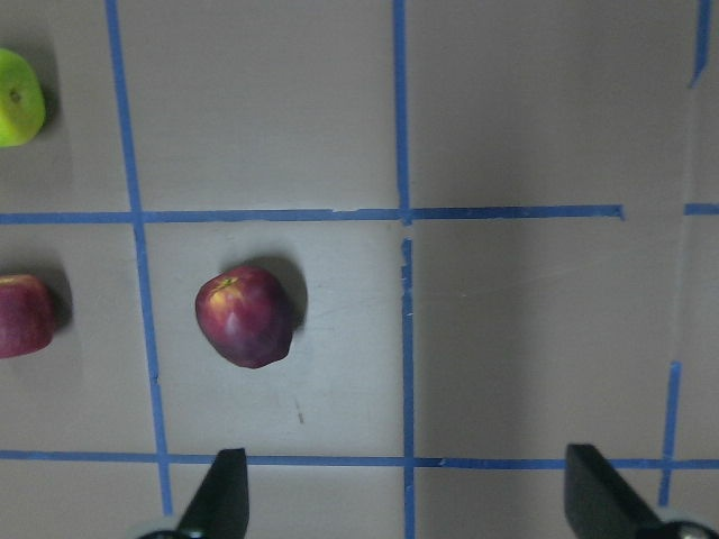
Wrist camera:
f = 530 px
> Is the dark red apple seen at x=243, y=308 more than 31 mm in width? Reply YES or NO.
YES
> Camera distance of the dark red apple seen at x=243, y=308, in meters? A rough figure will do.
0.43
